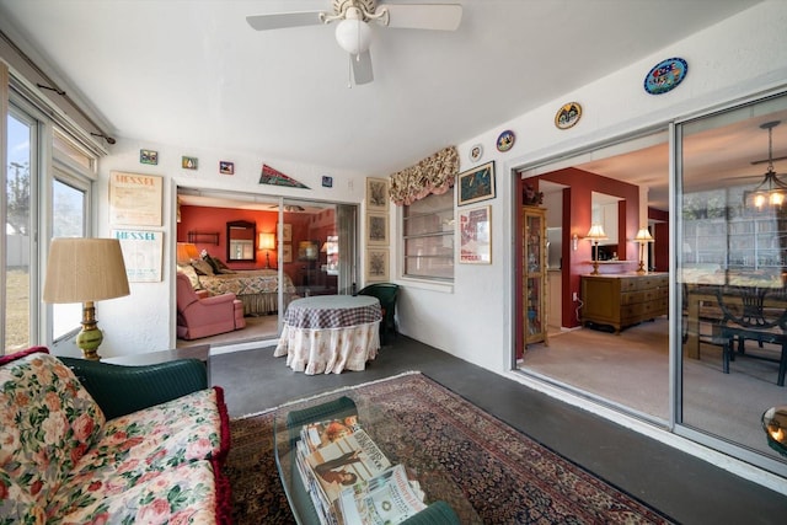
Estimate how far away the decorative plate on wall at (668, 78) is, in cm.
186.1
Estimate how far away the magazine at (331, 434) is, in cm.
148.9
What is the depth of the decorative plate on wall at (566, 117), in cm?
238.1
